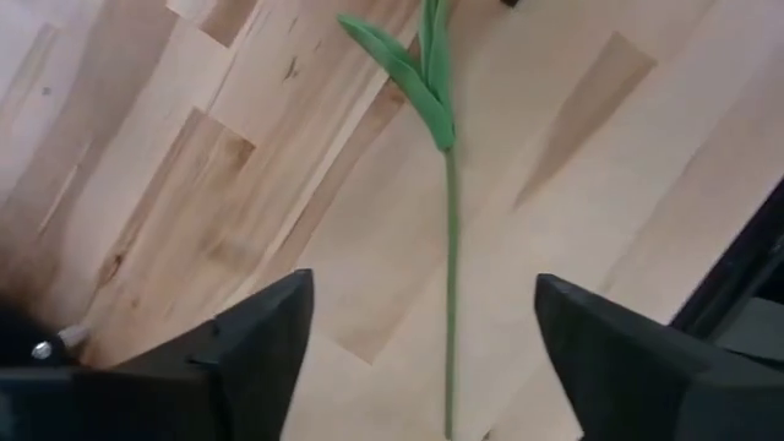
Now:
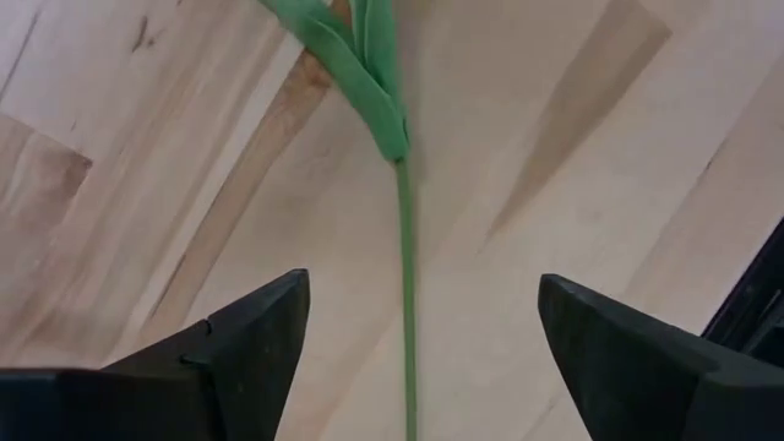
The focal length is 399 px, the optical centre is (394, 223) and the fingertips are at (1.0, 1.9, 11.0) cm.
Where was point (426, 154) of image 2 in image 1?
[469, 147]
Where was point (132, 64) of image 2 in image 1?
[284, 87]
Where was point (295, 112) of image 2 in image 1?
[381, 118]
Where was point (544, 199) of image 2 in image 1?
[555, 184]
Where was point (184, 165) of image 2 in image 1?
[308, 151]
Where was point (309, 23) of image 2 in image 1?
[393, 61]
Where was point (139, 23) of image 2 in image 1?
[291, 61]
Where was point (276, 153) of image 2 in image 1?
[366, 145]
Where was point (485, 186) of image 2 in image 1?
[510, 172]
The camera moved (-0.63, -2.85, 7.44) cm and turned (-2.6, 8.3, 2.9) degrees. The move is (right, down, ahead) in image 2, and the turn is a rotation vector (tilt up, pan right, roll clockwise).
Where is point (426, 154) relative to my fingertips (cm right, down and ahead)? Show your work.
Match in image 1: (469, 147)
Lens distortion: small
With the camera's turn undone = (469, 147) rotated by (2.6, -8.3, -2.9) degrees = (406, 127)
Shift in y = 127 − 154 = -27 px
Pixels from centre = 127 − 223 = -96 px
Depth = (focal length × move down − pixels from centre × move ahead) ÷ shift = (399 × (-2.85) − (-96) × 7.44) ÷ (-27) = (-1137.15 − (-714.24)) ÷ (-27) = -422.91 ÷ (-27) = 15.7 cm
Right of the camera = (x − centre x) × depth ÷ focal length = (426 − 394) × 15.7 ÷ 399 = 1.3 cm
Down from the camera = (y − centre y) × depth ÷ focal length = (154 − 223) × 15.7 ÷ 399 = -2.7 cm
From the fingertips = (right, down, depth) − fingertips = (1.3, -2.7, 15.7) − (1.0, 1.9, 11.0) = (0.3, -4.6, 4.7) cm
Is that point where the fingertips would close? no
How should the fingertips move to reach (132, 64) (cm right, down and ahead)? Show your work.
Match in image 1: (284, 87)
Lens distortion: small
With the camera's turn undone = (284, 87) rotated by (2.6, -8.3, -2.9) degrees = (208, 66)
Shift in x = 208 − 132 = 76 px
Pixels from centre = 208 − 394 = -186 px
Depth = (focal length × move right − pixels from centre × move ahead) ÷ shift = (399 × (-0.63) − (-186) × 7.44) ÷ 76 = (-251.37 − (-1383.84)) ÷ 76 = 1132.47 ÷ 76 = 14.9 cm
Right of the camera = (x − centre x) × depth ÷ focal length = (132 − 394) × 14.9 ÷ 399 = -9.8 cm
Down from the camera = (y − centre y) × depth ÷ focal length = (64 − 223) × 14.9 ÷ 399 = -5.9 cm
From the fingertips = (right, down, depth) − fingertips = (-9.8, -5.9, 14.9) − (1.0, 1.9, 11.0) = (-10.8, -7.8, 3.9) cm
Is that point where the fingertips would close? no
